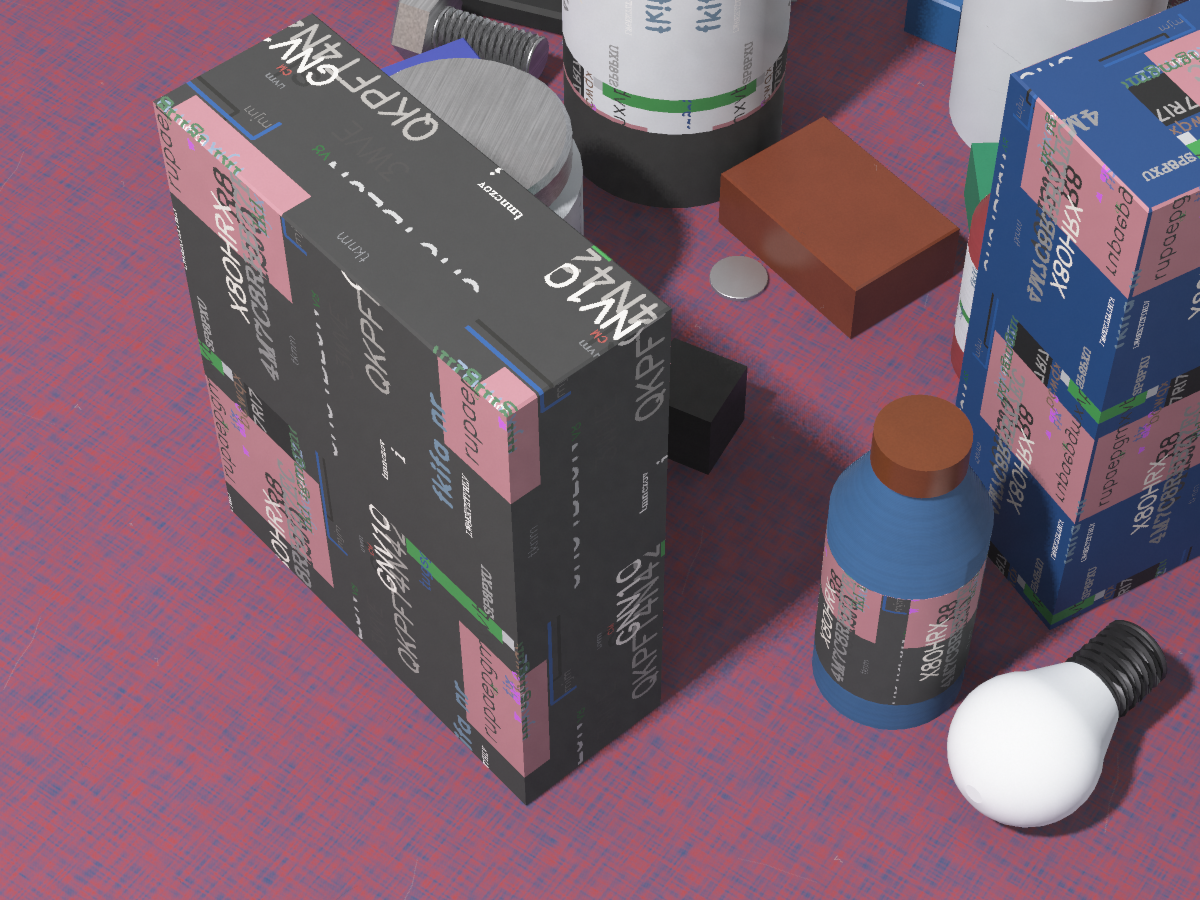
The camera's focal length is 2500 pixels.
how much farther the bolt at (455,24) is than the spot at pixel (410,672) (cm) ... 19
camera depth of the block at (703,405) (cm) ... 88
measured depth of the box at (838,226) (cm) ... 94
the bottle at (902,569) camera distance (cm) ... 77
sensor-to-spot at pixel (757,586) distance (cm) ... 87
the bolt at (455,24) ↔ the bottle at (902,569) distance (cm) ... 36
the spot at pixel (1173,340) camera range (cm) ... 76
